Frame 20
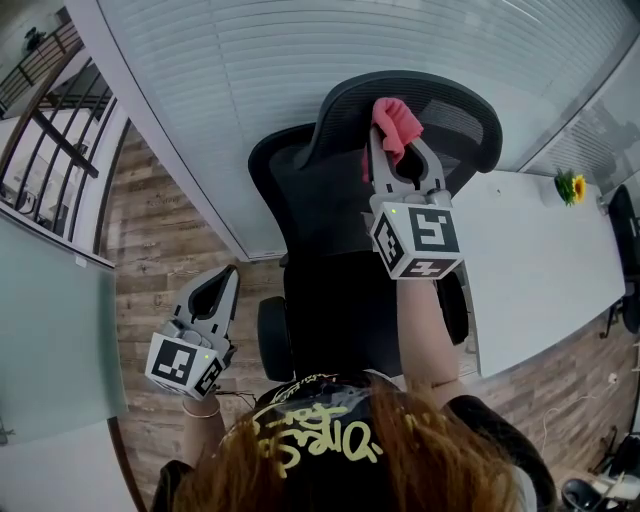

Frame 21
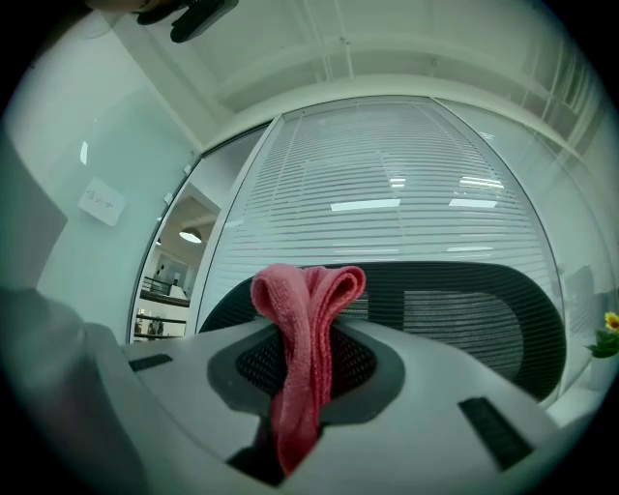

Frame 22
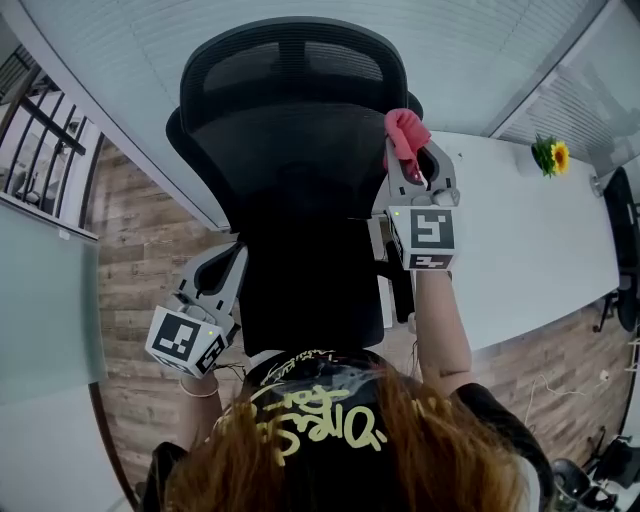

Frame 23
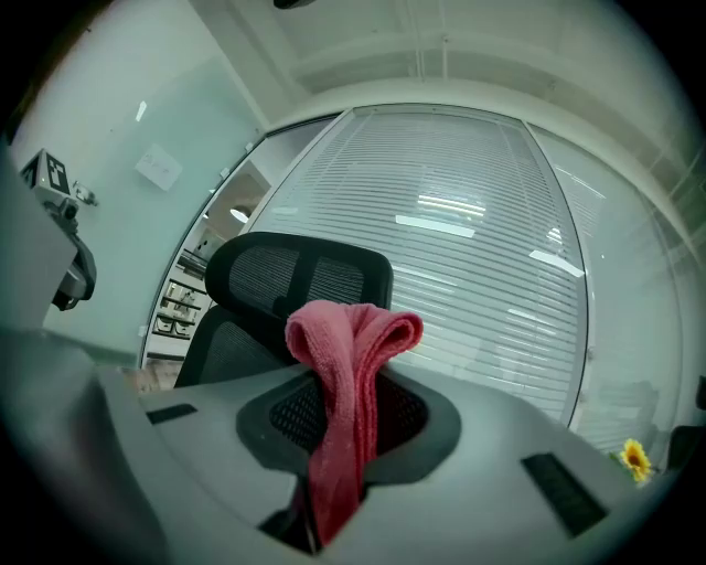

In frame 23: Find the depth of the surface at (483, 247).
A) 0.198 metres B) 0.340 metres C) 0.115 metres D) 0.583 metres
B
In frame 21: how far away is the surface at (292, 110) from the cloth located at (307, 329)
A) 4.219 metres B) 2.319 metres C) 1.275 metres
C
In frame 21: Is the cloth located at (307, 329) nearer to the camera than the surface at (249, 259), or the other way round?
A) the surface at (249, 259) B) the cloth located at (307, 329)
B
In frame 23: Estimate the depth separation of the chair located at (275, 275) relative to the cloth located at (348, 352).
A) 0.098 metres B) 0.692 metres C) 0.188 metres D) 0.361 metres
C
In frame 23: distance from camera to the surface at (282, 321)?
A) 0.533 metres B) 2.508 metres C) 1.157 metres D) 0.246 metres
D
